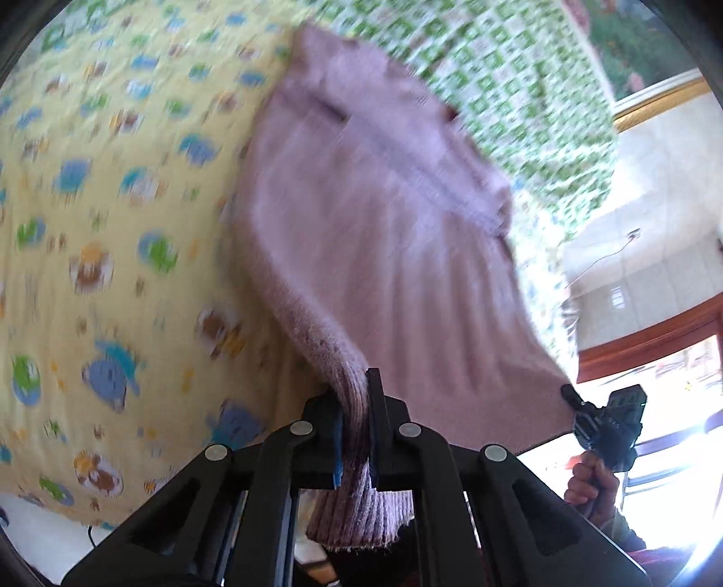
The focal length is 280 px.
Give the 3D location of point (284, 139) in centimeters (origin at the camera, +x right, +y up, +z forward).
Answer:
(-6.8, 15.3, 22.1)

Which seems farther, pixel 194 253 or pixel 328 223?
pixel 328 223

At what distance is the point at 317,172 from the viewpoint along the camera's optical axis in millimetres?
239

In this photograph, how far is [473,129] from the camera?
0.56 meters

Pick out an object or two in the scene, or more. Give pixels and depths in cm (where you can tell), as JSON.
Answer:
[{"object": "thin cord", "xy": [601, 258]}, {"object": "yellow bear blanket", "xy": [91, 226]}, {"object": "pink knit sweater", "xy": [362, 235], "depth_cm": 24.7}]

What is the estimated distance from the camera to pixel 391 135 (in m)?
0.32

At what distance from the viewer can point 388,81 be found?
364mm

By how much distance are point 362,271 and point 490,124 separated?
61.2cm

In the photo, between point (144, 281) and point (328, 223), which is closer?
point (144, 281)

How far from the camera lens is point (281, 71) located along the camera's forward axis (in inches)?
9.64

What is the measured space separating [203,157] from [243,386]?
0.17 metres

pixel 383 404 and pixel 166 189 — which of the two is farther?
pixel 166 189

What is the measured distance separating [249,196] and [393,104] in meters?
0.32

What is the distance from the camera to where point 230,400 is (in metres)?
0.15

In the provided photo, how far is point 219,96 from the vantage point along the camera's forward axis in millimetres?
189

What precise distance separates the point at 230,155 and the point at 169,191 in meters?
0.06

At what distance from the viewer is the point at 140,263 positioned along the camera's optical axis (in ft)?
0.42

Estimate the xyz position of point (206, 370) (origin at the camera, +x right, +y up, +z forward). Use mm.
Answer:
(-86, -38, 140)
